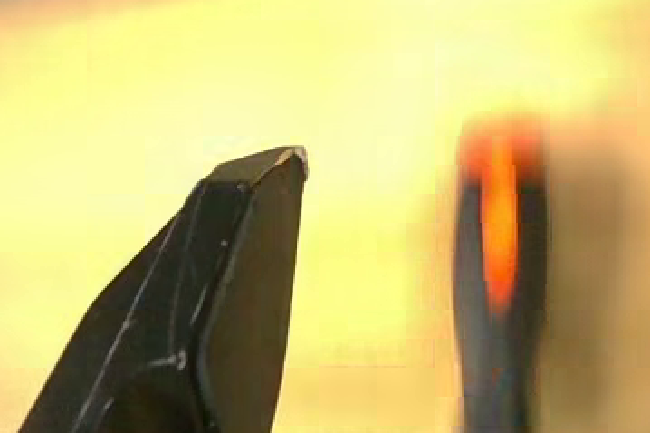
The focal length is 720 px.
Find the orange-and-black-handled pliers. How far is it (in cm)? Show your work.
Position in the image: (500, 232)
Edges: (455, 318), (540, 323)
Span in pixels = sqrt((540 - 455)**2 + (323 - 318)**2) = 85 px
Real span ~ 2.1 cm
Depth = focal length * real span / span in pixels = 720 * 2.1 / 85 = 17.8 cm
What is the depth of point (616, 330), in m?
0.19
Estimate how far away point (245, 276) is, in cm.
7.4
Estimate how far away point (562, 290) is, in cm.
19.4
